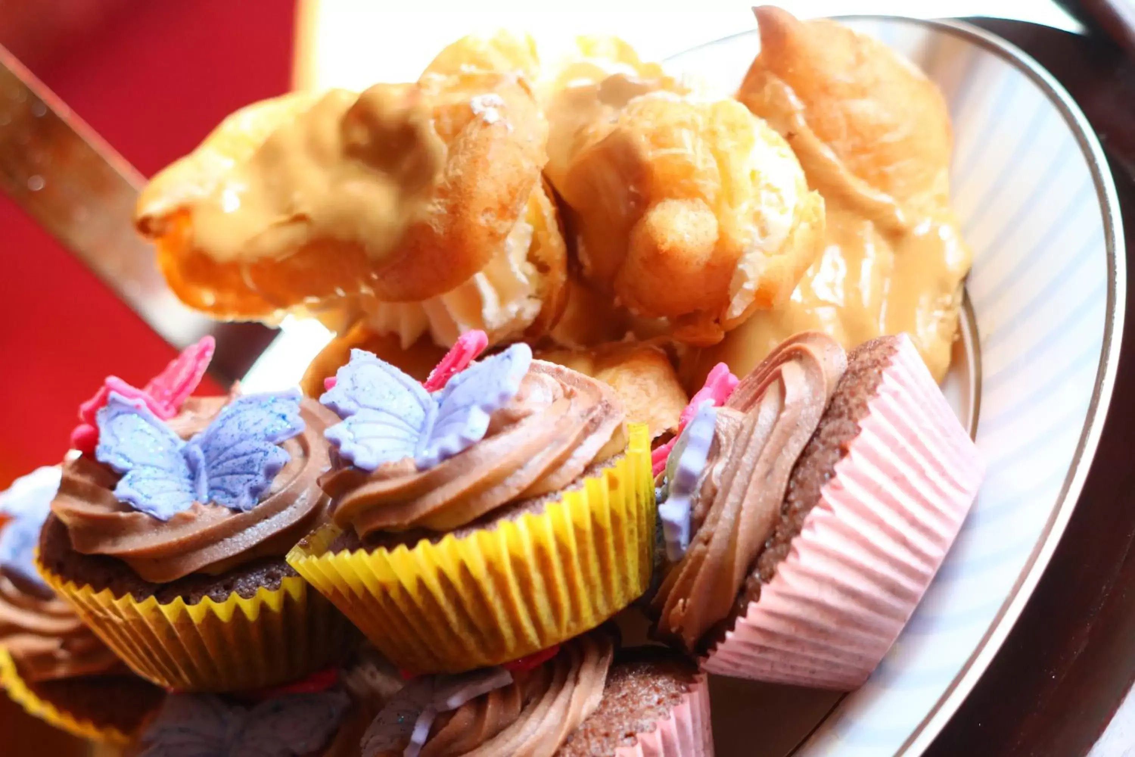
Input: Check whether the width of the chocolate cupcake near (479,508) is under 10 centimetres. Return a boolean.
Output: True
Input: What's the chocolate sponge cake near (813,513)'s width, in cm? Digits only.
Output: 6.9
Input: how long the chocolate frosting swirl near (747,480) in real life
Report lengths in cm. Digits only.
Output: 6.0
